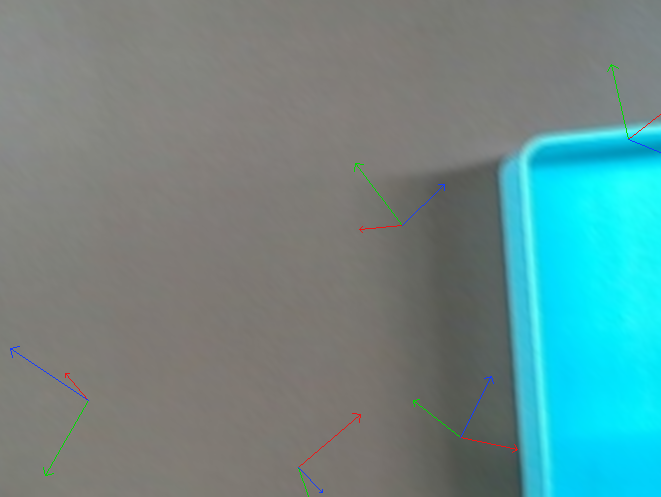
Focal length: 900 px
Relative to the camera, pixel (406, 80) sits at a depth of 57.5 centimeters.
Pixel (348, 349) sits 59.0 centimeters from the camera.
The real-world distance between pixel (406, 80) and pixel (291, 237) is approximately 12.5 centimeters.
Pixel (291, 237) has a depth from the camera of 58.3 centimeters.
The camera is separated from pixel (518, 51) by 57.5 centimeters.
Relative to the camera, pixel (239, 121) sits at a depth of 57.5 centimeters.
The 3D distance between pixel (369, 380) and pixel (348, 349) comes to 2.5 centimeters.
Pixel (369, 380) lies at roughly 59.2 centimeters from the camera.
